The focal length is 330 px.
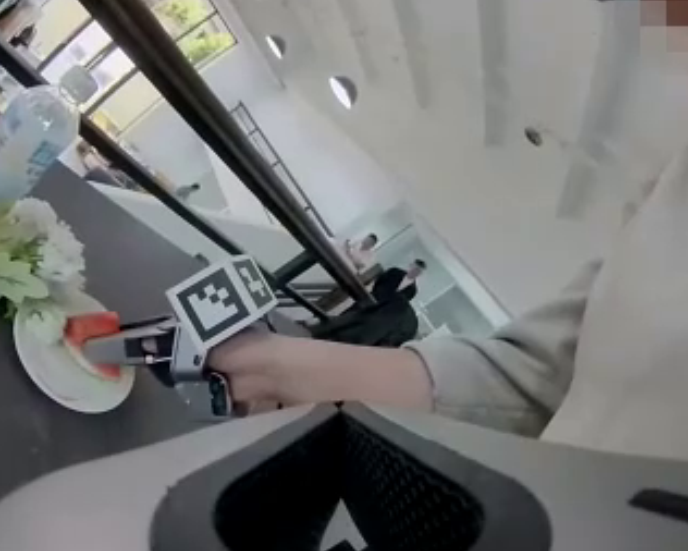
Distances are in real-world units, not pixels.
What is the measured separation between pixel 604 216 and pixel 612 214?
0.14m

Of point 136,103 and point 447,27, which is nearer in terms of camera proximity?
point 447,27

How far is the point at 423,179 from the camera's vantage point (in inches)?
185.11

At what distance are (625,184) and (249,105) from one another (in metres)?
7.36

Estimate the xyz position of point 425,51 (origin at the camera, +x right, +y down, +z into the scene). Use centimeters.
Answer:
(110.9, -299.2, 376.8)

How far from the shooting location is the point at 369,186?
5.20 m

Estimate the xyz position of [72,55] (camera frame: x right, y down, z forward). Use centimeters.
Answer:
(-547.2, -428.1, 461.1)

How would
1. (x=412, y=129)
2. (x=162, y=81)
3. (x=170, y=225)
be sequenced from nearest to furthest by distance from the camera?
(x=162, y=81) < (x=170, y=225) < (x=412, y=129)

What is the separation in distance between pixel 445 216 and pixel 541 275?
1.48 meters

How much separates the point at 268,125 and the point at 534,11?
18.217 ft

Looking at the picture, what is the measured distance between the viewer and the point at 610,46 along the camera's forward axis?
1.68 metres

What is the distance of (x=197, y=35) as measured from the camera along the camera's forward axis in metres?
5.70

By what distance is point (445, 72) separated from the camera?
376.8cm

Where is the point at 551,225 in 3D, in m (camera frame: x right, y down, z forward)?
(2.642, -0.596, 3.752)

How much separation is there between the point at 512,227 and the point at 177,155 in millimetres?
6943

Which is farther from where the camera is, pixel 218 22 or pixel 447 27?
pixel 218 22

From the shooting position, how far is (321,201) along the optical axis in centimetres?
534.3

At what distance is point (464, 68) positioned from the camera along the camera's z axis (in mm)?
3396

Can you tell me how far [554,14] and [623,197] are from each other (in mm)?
1815

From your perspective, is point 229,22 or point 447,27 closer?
point 447,27

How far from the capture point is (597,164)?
263.5 cm

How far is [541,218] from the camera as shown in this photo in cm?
383.2

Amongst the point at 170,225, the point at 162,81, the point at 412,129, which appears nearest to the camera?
the point at 162,81
